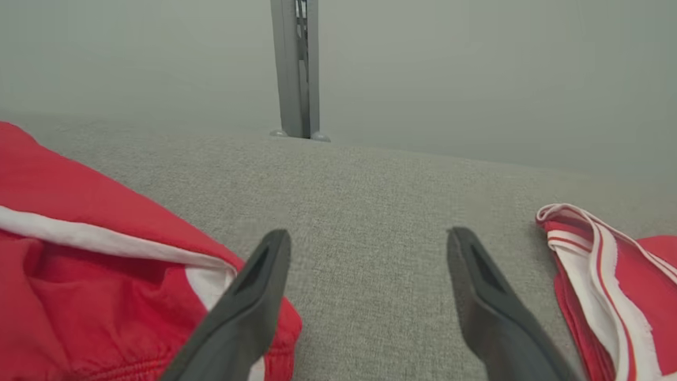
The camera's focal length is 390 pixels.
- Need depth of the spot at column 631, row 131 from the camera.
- 22.6 in
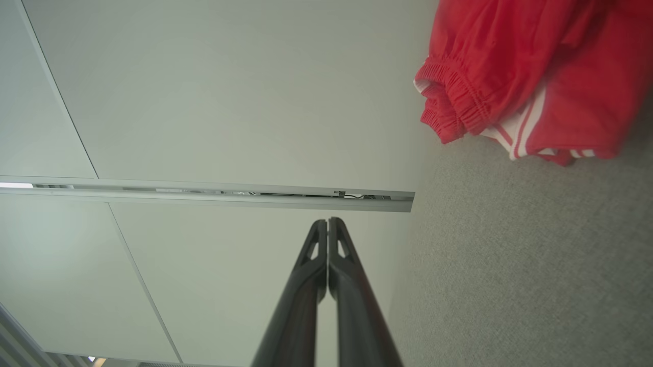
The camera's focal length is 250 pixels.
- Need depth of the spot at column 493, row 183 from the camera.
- 9.4 in
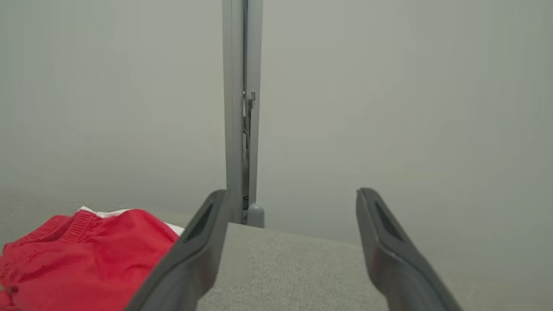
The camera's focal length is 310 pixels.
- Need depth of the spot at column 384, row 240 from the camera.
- 3.2 in
